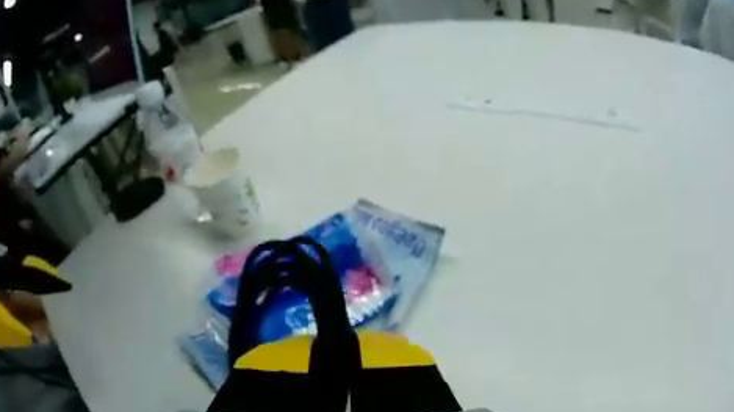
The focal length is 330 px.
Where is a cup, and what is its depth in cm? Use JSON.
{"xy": [216, 179], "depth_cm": 30.7}
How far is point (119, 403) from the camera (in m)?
0.208
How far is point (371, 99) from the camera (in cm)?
54.2
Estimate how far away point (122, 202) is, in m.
0.454
